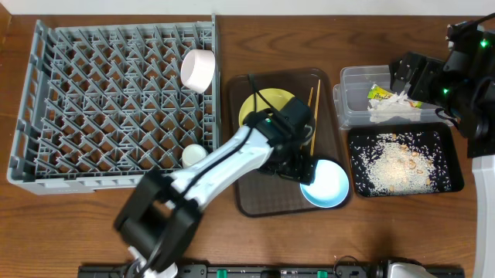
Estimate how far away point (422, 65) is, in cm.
55.0
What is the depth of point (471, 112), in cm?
43.2
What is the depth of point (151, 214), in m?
0.487
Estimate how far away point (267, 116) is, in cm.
60.7
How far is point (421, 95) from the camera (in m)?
0.566
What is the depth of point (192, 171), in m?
0.485
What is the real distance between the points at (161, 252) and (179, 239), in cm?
3.8
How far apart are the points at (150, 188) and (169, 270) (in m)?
0.274
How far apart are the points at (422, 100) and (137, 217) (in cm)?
47.1
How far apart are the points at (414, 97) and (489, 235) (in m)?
0.240
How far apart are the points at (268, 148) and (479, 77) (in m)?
0.302
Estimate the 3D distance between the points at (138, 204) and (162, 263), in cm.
8.2
